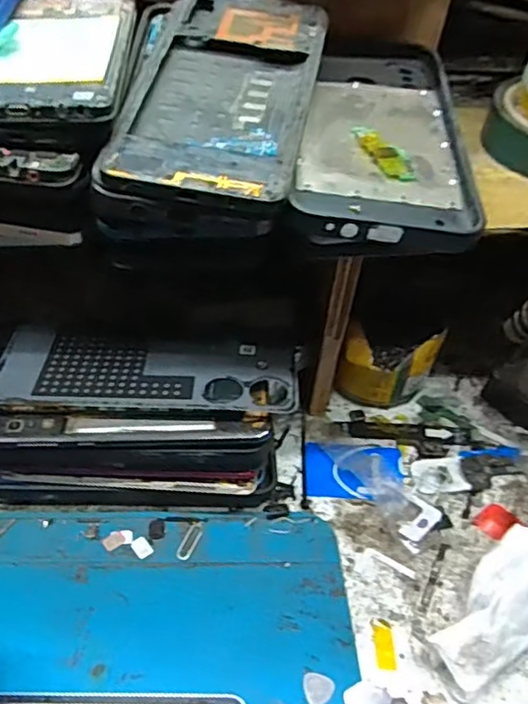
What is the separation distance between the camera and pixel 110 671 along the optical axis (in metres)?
0.27

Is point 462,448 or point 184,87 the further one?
point 462,448

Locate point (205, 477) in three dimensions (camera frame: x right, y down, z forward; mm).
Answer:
(-34, 71, 317)

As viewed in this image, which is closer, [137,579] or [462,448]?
[137,579]

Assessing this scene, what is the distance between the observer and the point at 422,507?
353 mm

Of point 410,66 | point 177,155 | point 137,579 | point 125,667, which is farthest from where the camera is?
point 410,66

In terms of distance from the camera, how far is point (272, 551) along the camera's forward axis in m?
0.33

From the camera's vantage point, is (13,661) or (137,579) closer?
(13,661)

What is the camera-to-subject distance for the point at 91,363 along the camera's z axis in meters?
0.32

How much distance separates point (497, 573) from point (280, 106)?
0.25m

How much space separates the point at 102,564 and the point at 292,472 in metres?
0.13

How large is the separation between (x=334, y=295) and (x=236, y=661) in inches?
7.99

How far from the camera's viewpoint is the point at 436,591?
0.32 meters

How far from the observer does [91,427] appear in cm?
29.6

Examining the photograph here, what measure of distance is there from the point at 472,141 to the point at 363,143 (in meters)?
0.11

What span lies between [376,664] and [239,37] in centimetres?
31.2

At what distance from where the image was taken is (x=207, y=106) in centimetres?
27.7

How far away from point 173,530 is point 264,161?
0.20 metres

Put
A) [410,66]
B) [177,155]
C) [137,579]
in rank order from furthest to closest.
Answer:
[410,66], [137,579], [177,155]

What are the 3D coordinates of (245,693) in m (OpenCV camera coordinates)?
(-0.009, 0.168, 0.268)

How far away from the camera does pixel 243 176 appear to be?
0.777 feet

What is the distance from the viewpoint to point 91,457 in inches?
11.78

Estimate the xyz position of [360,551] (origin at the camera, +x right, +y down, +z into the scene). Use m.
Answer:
(0.054, 0.116, 0.335)
